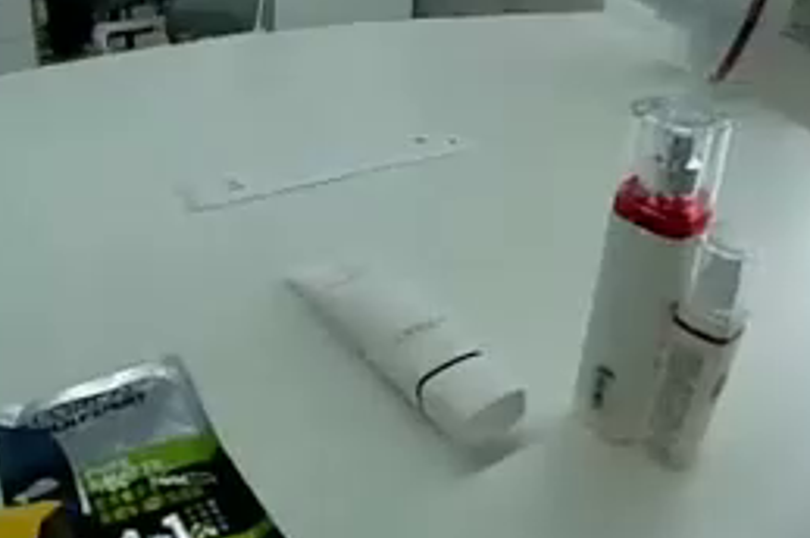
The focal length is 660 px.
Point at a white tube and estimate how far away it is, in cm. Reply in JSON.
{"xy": [414, 348], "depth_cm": 33.1}
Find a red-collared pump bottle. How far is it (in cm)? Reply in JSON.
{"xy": [636, 267], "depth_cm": 27.4}
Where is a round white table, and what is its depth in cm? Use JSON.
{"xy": [17, 226], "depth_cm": 44.3}
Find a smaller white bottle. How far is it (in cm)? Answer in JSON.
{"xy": [695, 355], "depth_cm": 27.0}
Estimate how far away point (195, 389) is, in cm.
31.9
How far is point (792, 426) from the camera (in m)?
0.321
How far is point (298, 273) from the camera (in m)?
0.429
